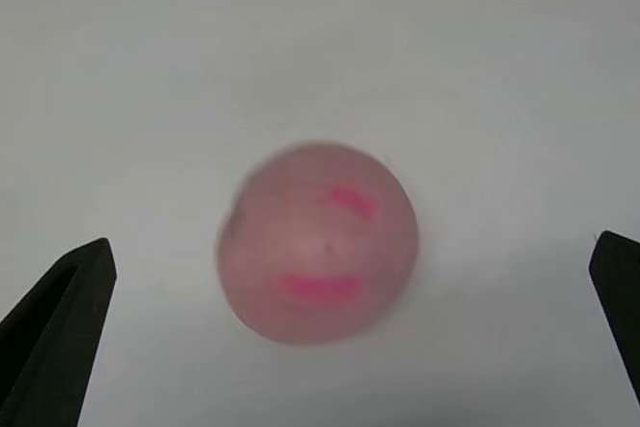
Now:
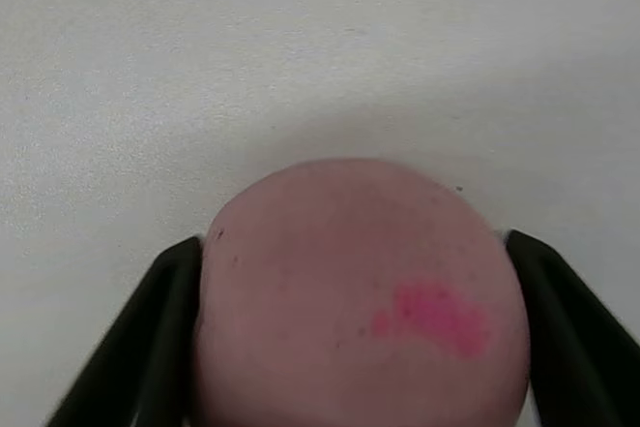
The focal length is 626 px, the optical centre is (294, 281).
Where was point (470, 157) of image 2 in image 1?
[398, 160]
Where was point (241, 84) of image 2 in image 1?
[258, 120]
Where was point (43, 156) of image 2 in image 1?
[141, 164]
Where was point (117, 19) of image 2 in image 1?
[187, 85]
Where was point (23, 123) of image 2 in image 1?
[130, 145]
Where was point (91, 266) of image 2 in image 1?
[166, 230]
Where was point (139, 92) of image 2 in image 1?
[199, 126]
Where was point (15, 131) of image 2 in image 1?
[126, 150]
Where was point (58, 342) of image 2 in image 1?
[144, 278]
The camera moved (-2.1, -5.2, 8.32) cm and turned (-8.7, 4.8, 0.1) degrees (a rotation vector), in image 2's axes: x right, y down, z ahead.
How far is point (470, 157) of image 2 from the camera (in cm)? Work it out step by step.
Same point in image 1: (398, 160)
Lens distortion: small
With the camera's turn undone = (398, 160) rotated by (8.7, -4.8, -0.1) degrees = (348, 59)
Shift in x = 348 - 470 = -122 px
Pixels from centre = 348 - 294 = 54 px
Depth = (focal length * move right - pixels from centre * move ahead) / shift = (626 * (-2.1) - 54 * 8.32) / (-122) = (-1314.6 - 449.28) / (-122) = -1763.88 / (-122) = 14.5 cm
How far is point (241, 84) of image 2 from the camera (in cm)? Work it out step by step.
Same point in image 1: (258, 120)
Lens distortion: small
With the camera's turn undone = (258, 120) rotated by (8.7, -4.8, -0.1) degrees = (201, 12)
Shift in y = 12 - 84 = -72 px
Pixels from centre = 12 - 281 = -269 px
Depth = (focal length * move down - pixels from centre * move ahead) / shift = (626 * (-5.2) - (-269) * 8.32) / (-72) = (-3255.2 - (-2238.08)) / (-72) = -1017.12 / (-72) = 14.1 cm
